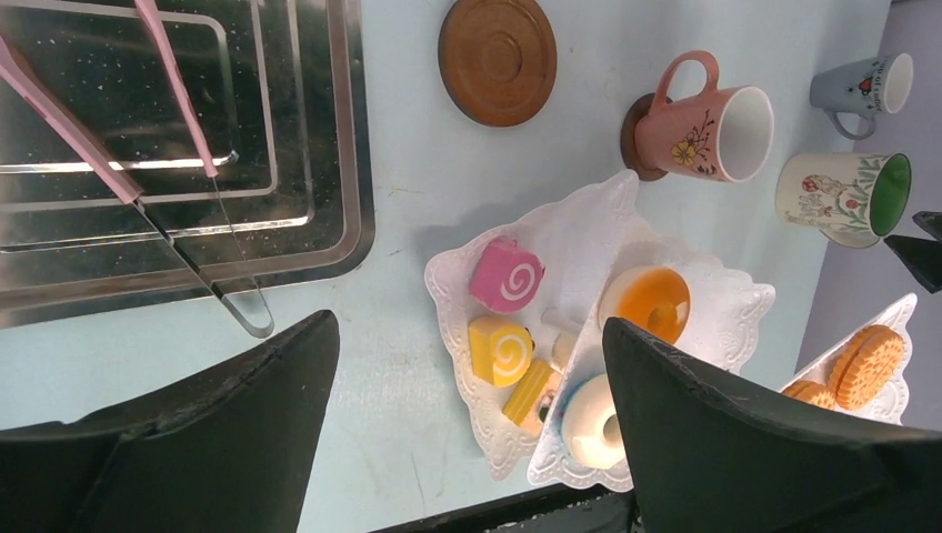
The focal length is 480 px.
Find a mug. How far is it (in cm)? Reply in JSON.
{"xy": [701, 133], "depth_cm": 40.7}
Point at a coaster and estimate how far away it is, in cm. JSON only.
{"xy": [495, 39], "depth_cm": 38.7}
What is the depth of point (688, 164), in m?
0.433
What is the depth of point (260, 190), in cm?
32.9
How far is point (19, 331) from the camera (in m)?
0.280
